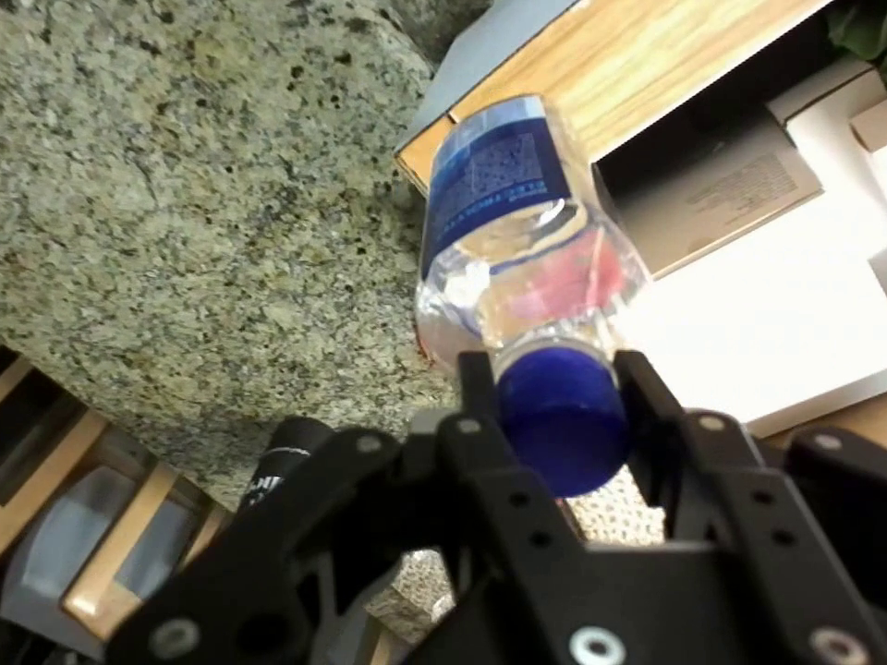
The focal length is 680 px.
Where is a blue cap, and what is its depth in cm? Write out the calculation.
Location: (563, 414)
Endpoints: (539, 349), (589, 491)
Size in pixels = sqrt((589 - 539)^2 + (491 - 349)^2) = 151 px
Real size ≈ 3.5 cm
Distance from the camera = focal length * real size / size in pixels = 680 * 3.5 / 151 = 15.8 cm
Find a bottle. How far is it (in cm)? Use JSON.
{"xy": [534, 271], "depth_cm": 17.9}
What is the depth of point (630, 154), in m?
0.534
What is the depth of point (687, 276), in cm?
39.0
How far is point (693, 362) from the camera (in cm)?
42.5
